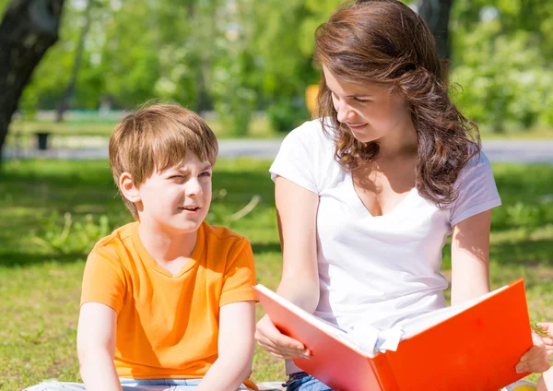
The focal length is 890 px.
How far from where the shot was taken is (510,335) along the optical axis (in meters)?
2.16

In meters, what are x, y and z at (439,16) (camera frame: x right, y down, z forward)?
(1.66, -1.83, 9.06)

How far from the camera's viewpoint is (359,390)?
91.8 inches

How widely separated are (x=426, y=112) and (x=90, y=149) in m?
19.6

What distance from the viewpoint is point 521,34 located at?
104 feet

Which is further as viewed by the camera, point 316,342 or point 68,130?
point 68,130

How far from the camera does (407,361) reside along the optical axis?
2.12m

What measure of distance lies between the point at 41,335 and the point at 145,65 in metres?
34.9

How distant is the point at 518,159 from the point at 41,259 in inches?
497

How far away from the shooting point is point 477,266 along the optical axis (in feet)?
8.57

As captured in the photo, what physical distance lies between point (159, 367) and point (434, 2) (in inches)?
283

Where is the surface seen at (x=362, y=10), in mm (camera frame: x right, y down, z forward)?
(244, -523, 2514)

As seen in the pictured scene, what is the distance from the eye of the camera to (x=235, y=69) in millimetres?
30922

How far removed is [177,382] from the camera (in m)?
2.55

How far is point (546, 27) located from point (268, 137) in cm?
1288

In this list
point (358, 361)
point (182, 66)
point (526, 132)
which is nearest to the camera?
point (358, 361)

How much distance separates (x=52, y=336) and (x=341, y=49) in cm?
263

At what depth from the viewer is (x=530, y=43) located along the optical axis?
41.0m

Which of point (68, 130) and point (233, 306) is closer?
point (233, 306)

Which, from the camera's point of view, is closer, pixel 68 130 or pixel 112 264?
pixel 112 264

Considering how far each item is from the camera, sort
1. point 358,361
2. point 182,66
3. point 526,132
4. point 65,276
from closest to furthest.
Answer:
point 358,361
point 65,276
point 526,132
point 182,66

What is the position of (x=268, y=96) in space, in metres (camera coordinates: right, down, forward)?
(-0.34, -4.30, 38.56)

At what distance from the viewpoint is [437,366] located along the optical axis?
219cm
